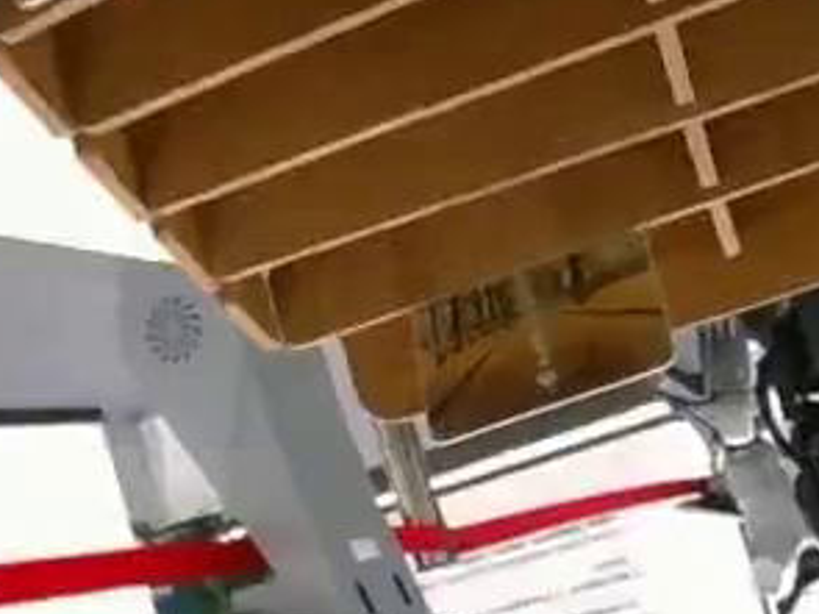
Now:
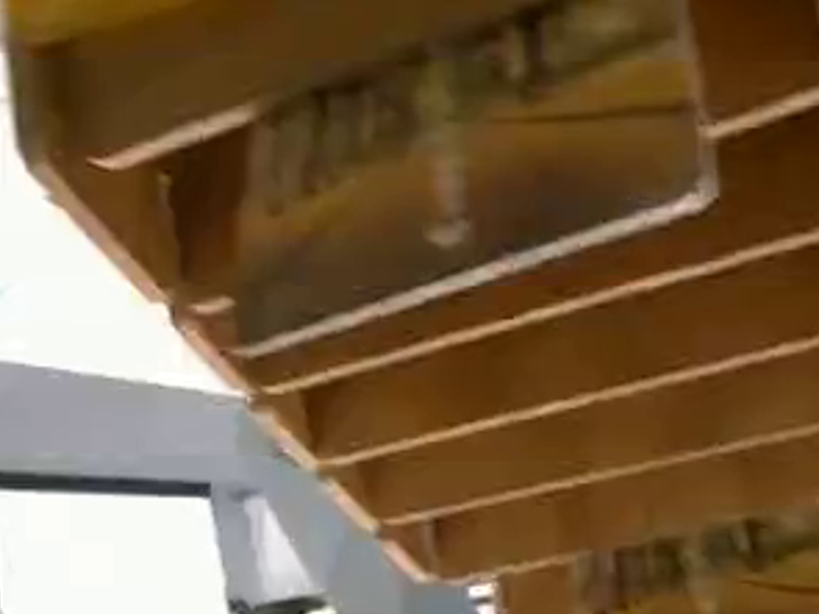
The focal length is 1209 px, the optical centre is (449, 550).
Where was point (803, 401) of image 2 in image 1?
[601, 115]
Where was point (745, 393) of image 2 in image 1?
[550, 118]
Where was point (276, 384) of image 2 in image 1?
[95, 123]
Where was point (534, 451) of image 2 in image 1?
[358, 195]
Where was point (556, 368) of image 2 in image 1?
[365, 96]
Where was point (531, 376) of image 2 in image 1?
[342, 107]
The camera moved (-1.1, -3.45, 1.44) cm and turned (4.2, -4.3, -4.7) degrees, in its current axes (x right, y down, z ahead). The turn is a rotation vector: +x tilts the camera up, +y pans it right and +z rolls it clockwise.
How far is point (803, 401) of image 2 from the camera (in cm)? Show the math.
Same point in image 1: (601, 115)
Lens distortion: small
Corrected for the turn = (601, 115) rotated by (-4.2, 4.3, 4.7) degrees = (721, 225)
Parallax in y = 225 - 401 = -176 px
Pixels from centre = 225 - 550 = -325 px
Depth = (focal length * move down - pixels from centre * move ahead) / parallax = (1209 * (-3.45) - (-325) * 1.44) / (-176) = (-4171.05 - (-468)) / (-176) = -3703.05 / (-176) = 21.0 cm
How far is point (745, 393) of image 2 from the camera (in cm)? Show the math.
Same point in image 1: (550, 118)
Lens distortion: small
Corrected for the turn = (550, 118) rotated by (-4.2, 4.3, 4.7) degrees = (670, 225)
Parallax in y = 225 - 393 = -168 px
Pixels from centre = 225 - 550 = -325 px
Depth = (focal length * move down - pixels from centre * move ahead) / parallax = (1209 * (-3.45) - (-325) * 1.44) / (-168) = (-4171.05 - (-468)) / (-168) = -3703.05 / (-168) = 22.0 cm
